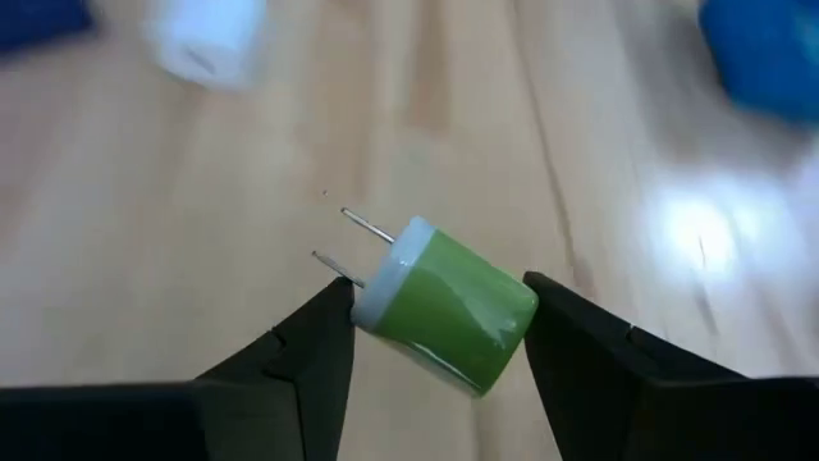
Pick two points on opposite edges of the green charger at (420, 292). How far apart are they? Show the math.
True span ≈ 2.7 cm
Edge pixels: (389, 341), (455, 239)
Span in pixels = √((455 - 389)² + (341 - 239)²) = 121 px
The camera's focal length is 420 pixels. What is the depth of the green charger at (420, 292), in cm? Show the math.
Distance from the camera = focal length · true span / span in pixels = 420 · 2.7 / 121 = 9.4 cm
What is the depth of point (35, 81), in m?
0.186
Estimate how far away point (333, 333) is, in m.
0.078
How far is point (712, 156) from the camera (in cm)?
26.2
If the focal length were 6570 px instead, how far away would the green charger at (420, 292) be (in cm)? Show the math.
Distance from the camera = focal length · true span / span in pixels = 6570 · 2.7 / 121 = 146.6 cm
